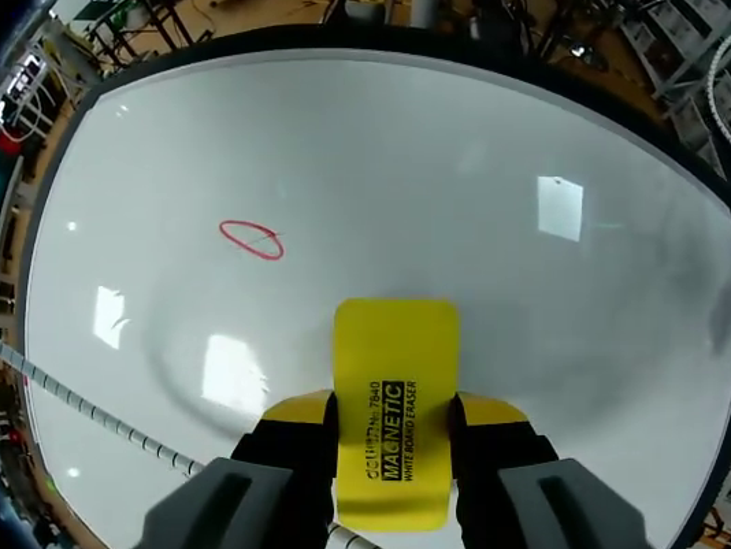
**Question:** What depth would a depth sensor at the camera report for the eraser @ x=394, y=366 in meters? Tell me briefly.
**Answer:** Depth: 0.097m.

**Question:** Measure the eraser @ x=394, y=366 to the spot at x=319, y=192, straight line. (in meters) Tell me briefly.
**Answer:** Around 0.098m, point to point.

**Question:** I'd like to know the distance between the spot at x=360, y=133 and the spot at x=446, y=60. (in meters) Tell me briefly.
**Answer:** Roughly 0.095m.

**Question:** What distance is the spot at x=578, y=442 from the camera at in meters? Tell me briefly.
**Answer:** 0.112m or so.

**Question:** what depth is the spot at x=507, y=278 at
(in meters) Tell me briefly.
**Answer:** About 0.133m.

